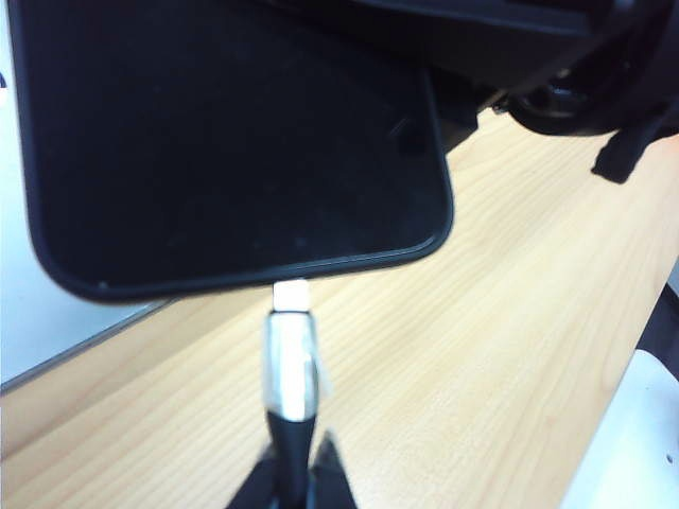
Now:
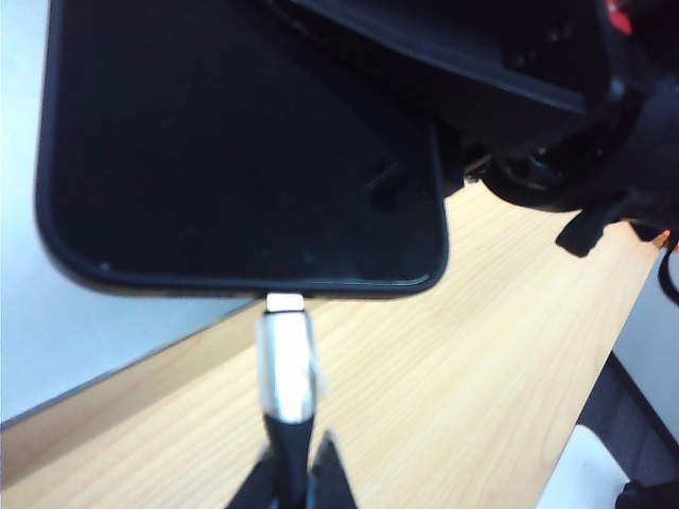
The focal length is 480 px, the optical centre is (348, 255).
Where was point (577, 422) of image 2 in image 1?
[637, 346]
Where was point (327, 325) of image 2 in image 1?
hidden
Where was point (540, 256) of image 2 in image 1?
[587, 179]
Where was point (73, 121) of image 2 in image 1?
on the gripper
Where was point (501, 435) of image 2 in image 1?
[556, 361]
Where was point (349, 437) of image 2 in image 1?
[397, 367]
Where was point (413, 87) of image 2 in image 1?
moved
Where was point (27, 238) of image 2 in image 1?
hidden
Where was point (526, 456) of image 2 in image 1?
[585, 381]
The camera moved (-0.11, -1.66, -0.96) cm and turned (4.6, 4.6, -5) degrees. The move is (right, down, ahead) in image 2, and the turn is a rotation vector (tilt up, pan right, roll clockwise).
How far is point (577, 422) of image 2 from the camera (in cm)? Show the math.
Same point in image 1: (637, 346)
Lens distortion: small
Corrected for the turn = (637, 346) rotated by (-4.6, -4.6, 5) degrees = (582, 405)
Parallax in y = 405 − 422 = -17 px
Pixels from centre = 405 − 255 = 150 px
Depth = (focal length × move down − pixels from centre × move ahead) / parallax = (480 × (-1.66) − 150 × (-0.96)) / (-17) = (-796.8 − (-144)) / (-17) = -652.8 / (-17) = 38.4 cm
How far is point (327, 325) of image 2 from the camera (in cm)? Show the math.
Same point in image 1: hidden, so can't triangulate
Depth by eye ≈ 28.3 cm
